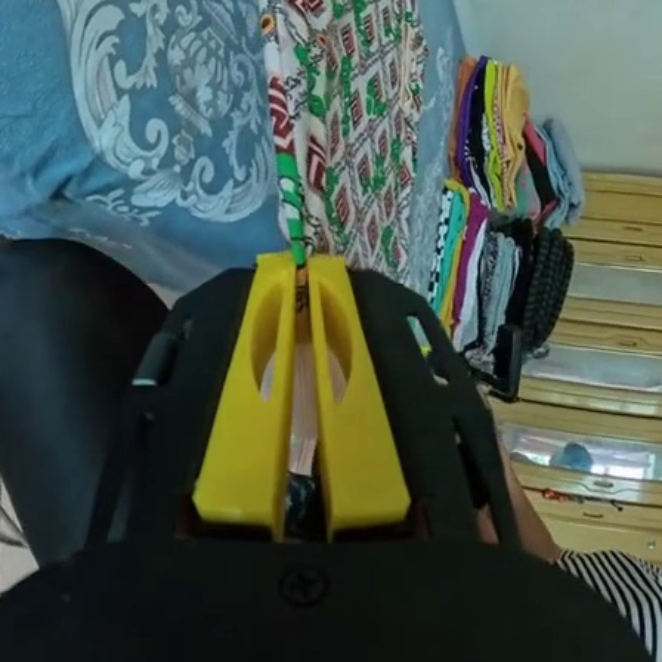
From the viewpoint of this photo, the point at (603, 300) is 2.1 meters away.
Measured from the camera, the closer of the point at (565, 194) and the point at (581, 61) is the point at (581, 61).
Seen from the camera, the point at (637, 452) lies at a depth of 1.9 meters.
In this image, the depth of the point at (537, 448) is roughly 2.2 meters.
The point at (500, 31) sits 1.4 meters from the camera.
The estimated depth of the point at (587, 183) from the camera is 2.2 meters.
